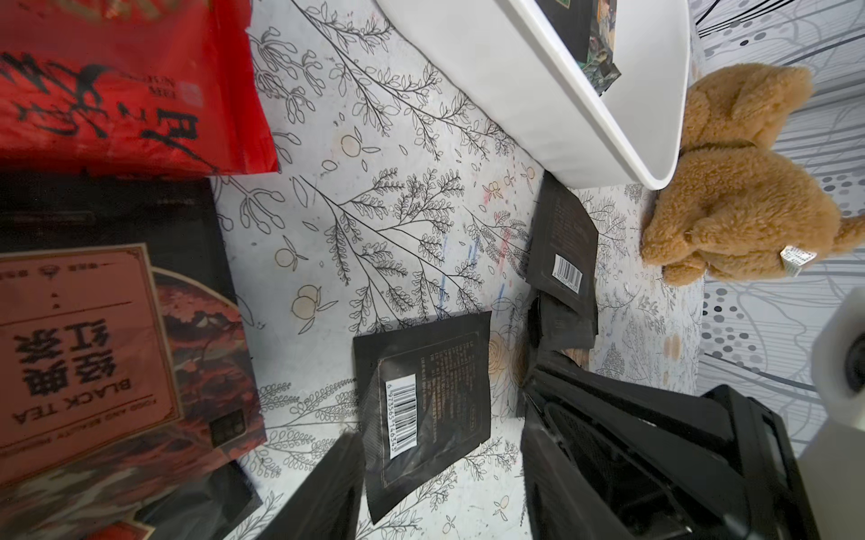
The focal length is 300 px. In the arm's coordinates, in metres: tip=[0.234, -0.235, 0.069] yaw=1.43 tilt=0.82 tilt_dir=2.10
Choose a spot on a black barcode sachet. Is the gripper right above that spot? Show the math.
Black barcode sachet: at (431, 397)
Going straight down, the gripper lands at: (356, 390)
Gap right in the picture ≈ 0.039 m
Gap up in the picture ≈ -0.011 m
Picture right, in the arm's axes = (cos(yaw), sin(yaw)) = (cos(1.43), sin(1.43)) = (0.140, 0.990)
Picture up, in the arm's axes = (-sin(yaw), cos(yaw)) = (-0.990, 0.140)
Move = gap right * picture right + gap up * picture up = 0.039 * (0.140, 0.990) + (-0.011) * (-0.990, 0.140) = (0.016, 0.037) m
Goal = tip + move = (0.234, -0.235) + (0.016, 0.037) = (0.250, -0.198) m
Distance to move = sqrt(0.016^2 + 0.037^2) = 0.040 m
Lined up (within 0.02 m)? 0.040 >= 0.02, so no
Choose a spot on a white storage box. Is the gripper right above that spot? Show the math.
White storage box: at (539, 93)
Going straight down, the gripper lands at: (356, 390)
Gap right in the picture ≈ 0.072 m
Gap up in the picture ≈ 0.132 m
Picture right, in the arm's axes = (cos(yaw), sin(yaw)) = (cos(1.43), sin(1.43)) = (0.140, 0.990)
Picture up, in the arm's axes = (-sin(yaw), cos(yaw)) = (-0.990, 0.140)
Move = gap right * picture right + gap up * picture up = 0.072 * (0.140, 0.990) + 0.132 * (-0.990, 0.140) = (-0.121, 0.090) m
Goal = tip + move = (0.234, -0.235) + (-0.121, 0.090) = (0.113, -0.145) m
Distance to move = sqrt((-0.121)^2 + 0.090^2) = 0.151 m
Lined up (within 0.02 m)? 0.151 >= 0.02, so no
